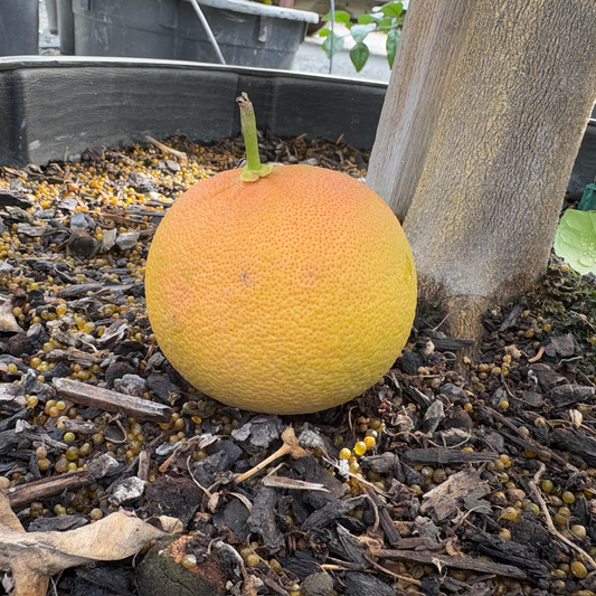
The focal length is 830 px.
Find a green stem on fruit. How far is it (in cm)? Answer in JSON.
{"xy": [251, 142], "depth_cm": 28.4}
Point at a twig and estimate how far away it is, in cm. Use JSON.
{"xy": [112, 400], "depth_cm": 31.4}
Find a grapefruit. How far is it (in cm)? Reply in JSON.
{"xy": [280, 287], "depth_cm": 27.1}
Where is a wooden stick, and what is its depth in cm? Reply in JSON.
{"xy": [452, 561], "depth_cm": 27.4}
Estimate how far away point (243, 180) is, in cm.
28.7
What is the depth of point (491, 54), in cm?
35.0
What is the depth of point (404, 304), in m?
0.29
